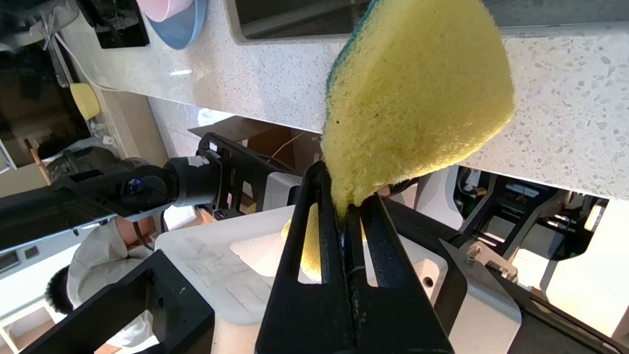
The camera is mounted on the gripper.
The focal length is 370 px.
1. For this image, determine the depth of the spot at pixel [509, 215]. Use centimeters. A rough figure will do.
90 cm.
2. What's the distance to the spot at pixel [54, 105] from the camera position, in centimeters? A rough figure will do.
123 cm.
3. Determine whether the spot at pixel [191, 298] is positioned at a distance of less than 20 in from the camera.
Yes.
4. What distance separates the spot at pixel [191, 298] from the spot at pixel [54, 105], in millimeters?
1296 mm.
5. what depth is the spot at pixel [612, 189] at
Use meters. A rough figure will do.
0.23 m.
